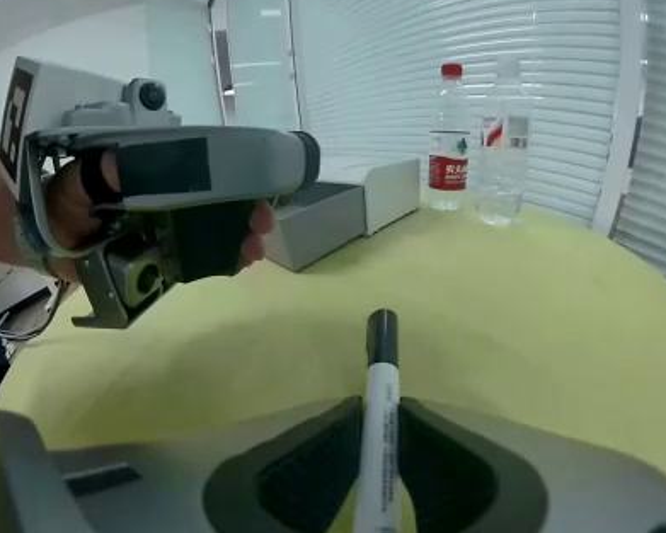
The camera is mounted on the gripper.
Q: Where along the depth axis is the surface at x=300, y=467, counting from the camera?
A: 6.2 cm
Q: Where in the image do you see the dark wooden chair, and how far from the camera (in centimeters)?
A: dark wooden chair not found
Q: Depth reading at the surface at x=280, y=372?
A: 17.8 cm
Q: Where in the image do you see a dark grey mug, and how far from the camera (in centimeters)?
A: no dark grey mug visible
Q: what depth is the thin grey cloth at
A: not in view
